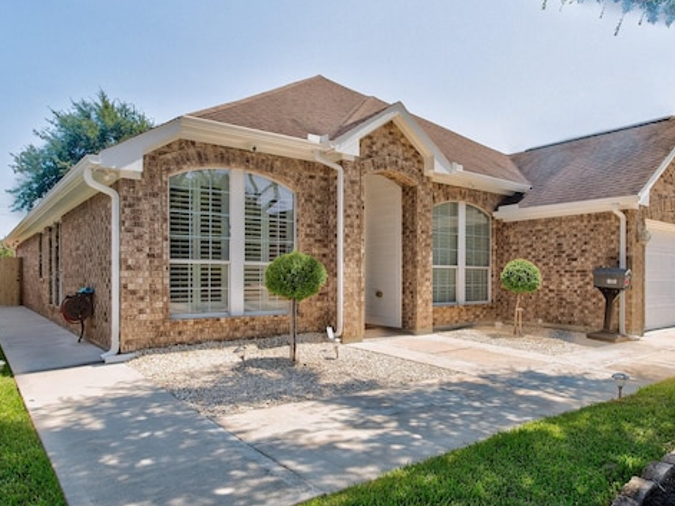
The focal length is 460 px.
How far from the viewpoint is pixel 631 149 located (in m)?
12.2

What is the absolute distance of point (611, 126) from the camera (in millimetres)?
14789

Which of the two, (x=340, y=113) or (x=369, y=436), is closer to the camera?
(x=369, y=436)

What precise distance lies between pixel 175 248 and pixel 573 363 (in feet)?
24.0

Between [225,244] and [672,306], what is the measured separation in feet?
39.7

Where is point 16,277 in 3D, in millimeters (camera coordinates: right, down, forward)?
(-14771, 1199, 22634)

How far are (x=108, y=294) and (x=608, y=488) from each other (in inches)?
317

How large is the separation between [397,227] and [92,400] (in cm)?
772

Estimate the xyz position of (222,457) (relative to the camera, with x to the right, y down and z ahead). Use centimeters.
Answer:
(-94, 170, 382)

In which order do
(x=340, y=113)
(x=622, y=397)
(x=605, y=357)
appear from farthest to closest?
1. (x=340, y=113)
2. (x=605, y=357)
3. (x=622, y=397)

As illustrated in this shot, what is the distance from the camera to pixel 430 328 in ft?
36.0

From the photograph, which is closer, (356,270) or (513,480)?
(513,480)

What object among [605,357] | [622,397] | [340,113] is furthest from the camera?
[340,113]

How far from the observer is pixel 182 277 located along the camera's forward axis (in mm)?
8684

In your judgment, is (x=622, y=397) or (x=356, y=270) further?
(x=356, y=270)

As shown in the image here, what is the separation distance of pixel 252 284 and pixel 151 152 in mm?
2955

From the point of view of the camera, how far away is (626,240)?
10.4 m

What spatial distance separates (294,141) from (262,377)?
4539 millimetres

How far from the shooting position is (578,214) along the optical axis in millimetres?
11355

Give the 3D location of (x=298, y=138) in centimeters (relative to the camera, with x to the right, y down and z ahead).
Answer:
(-72, -218, 913)

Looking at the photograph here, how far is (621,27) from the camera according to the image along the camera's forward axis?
679 cm

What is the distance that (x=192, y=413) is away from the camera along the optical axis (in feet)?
16.6

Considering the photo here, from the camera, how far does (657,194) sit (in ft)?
36.4
